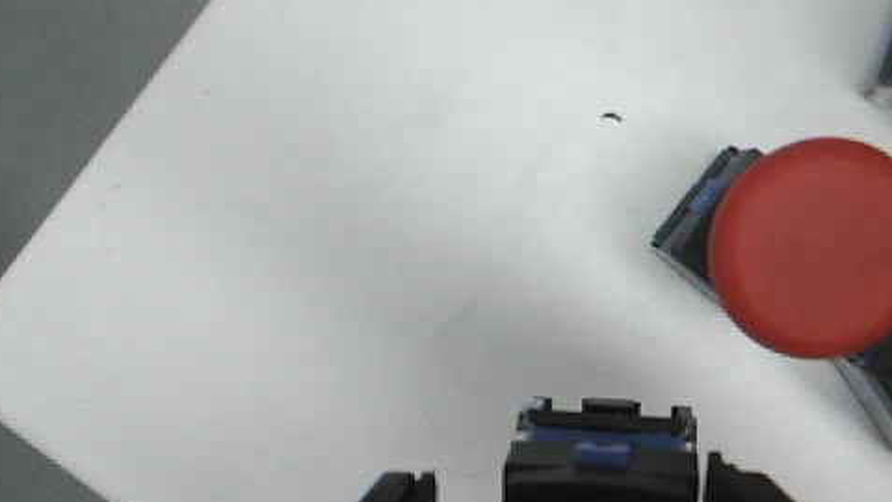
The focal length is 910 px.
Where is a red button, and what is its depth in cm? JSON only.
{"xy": [820, 250], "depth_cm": 15.5}
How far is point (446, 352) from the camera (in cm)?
23.2
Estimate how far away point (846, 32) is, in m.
0.23
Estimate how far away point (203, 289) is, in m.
0.23
